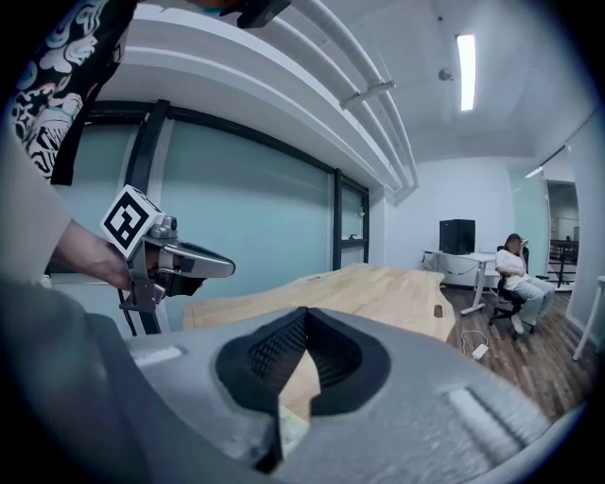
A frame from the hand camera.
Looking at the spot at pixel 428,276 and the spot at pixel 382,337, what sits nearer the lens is the spot at pixel 382,337.
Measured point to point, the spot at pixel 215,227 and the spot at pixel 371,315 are 0.979 metres apart.
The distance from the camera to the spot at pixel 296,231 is 1.337 metres.
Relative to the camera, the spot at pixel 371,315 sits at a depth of 0.450 metres.
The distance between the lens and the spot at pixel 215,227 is 0.846 metres.
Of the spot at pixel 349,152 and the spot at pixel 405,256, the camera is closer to the spot at pixel 349,152.
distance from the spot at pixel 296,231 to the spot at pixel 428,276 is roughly 1.145 metres
